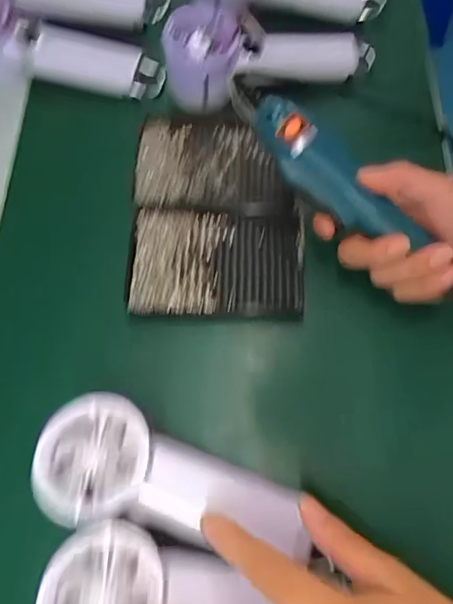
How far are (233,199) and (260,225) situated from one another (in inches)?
1.28

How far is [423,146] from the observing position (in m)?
0.402

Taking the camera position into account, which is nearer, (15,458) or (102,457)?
(102,457)

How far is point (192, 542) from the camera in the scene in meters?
0.293

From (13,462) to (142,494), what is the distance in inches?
11.30

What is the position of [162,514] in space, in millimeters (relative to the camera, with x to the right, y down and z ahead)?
(-37, 127, 288)

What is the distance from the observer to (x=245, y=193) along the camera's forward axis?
0.372 meters

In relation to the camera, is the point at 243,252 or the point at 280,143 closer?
the point at 280,143

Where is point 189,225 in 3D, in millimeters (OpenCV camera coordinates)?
(-29, -66, 371)

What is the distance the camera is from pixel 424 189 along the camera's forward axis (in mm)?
291

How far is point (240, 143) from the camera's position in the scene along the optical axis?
38.7cm

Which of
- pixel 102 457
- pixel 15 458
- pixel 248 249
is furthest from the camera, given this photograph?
pixel 15 458

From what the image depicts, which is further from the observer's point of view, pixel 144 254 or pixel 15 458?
pixel 15 458

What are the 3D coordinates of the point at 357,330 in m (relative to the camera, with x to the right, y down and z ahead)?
(0.116, 0.024, 0.386)

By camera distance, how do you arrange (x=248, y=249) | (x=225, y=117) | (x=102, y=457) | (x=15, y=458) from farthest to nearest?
(x=15, y=458), (x=225, y=117), (x=248, y=249), (x=102, y=457)

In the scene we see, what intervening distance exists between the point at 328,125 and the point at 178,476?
0.318 m

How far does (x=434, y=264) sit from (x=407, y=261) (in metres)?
0.018

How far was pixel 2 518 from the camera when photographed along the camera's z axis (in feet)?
1.610

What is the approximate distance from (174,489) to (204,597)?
6.2 centimetres

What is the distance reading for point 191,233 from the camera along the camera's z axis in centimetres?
36.9

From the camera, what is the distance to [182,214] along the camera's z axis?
373 mm

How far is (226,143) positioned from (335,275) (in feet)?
0.505
